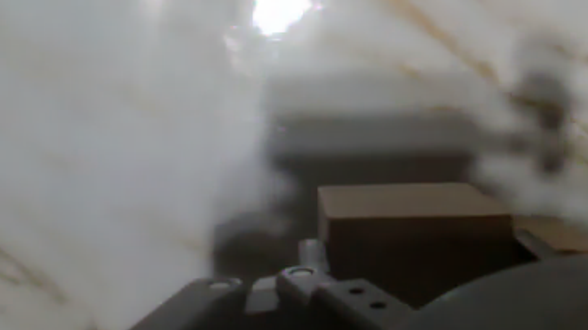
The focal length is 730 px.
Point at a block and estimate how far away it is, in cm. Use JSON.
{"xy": [415, 224], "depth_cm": 18.2}
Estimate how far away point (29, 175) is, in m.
0.349
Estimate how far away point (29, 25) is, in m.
0.346
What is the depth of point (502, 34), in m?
0.349
